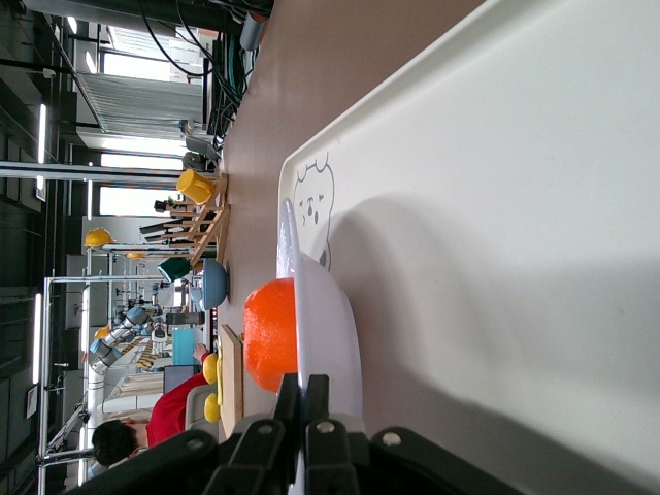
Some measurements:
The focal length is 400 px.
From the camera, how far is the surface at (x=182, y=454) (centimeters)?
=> about 10.4 centimeters
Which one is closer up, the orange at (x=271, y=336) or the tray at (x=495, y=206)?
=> the tray
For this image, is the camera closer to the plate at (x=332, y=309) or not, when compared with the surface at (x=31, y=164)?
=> yes
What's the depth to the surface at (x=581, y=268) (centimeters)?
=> about 11.0 centimeters
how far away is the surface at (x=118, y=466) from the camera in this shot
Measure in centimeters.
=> about 10.0 centimeters
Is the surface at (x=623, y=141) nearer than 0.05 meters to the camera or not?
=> no
